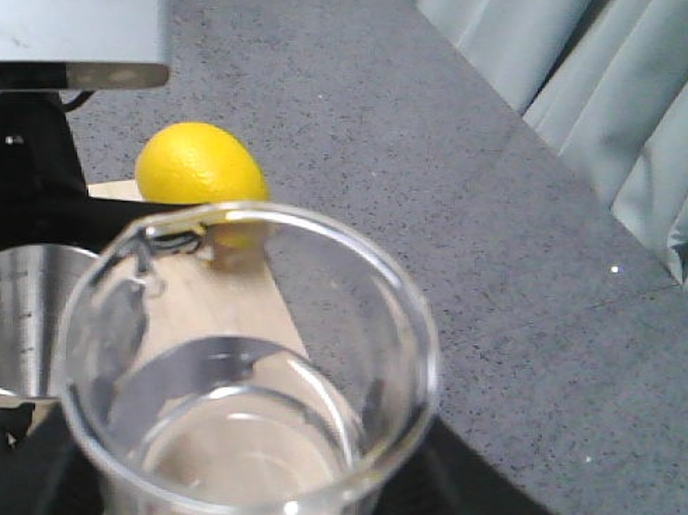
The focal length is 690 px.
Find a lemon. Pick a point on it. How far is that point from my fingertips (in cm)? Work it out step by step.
Where the fingertips would meet: pixel (250, 432), depth ≈ 11.7 cm
Lemon: pixel (193, 162), depth ≈ 37.2 cm
Ahead = object depth − fingertip depth = 37.2 − 11.7 = 25.5 cm
Right of the fingertips ≈ -3.0 cm
Down from the fingertips ≈ -7.7 cm
Straight-line distance = √(ahead² + right² + down²) = √(25.5² + (-3.0)² + (-7.7)²) = 26.8 cm
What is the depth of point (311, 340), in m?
0.122
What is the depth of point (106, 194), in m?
0.421
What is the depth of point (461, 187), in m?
0.550
